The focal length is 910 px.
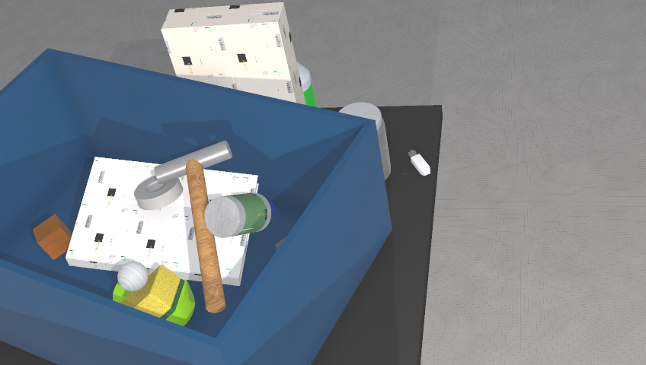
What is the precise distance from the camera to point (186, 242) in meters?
1.303

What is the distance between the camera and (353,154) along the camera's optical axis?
1.191 m

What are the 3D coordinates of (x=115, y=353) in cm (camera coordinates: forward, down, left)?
(115.3, 21.8, 26.4)

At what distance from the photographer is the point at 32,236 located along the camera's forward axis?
4.885 ft

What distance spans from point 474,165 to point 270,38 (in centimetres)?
126.0

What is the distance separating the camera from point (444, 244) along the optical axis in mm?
2275

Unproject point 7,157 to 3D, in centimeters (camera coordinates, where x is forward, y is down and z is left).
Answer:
(145.2, -4.0, 50.5)

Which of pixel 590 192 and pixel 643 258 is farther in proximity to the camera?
pixel 590 192

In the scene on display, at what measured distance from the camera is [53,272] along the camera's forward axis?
1421mm

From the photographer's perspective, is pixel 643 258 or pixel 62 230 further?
pixel 643 258

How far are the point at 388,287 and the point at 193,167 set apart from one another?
327mm

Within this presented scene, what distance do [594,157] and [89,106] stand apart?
1424 millimetres

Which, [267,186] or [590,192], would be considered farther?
[590,192]

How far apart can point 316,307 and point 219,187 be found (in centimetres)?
26.4

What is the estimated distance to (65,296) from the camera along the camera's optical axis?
1.103 metres

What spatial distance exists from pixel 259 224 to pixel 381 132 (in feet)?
0.896

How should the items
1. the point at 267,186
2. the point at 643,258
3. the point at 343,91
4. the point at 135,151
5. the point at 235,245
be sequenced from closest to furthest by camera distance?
the point at 235,245, the point at 267,186, the point at 135,151, the point at 643,258, the point at 343,91

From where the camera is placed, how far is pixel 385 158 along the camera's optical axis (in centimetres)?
142.3

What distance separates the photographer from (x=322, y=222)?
45.44 inches

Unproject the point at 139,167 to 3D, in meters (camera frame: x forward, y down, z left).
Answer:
(1.365, -0.022, 0.276)

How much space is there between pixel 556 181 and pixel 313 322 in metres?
1.338

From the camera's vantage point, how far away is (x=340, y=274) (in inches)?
48.88

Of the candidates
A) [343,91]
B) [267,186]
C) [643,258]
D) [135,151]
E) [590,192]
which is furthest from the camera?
[343,91]
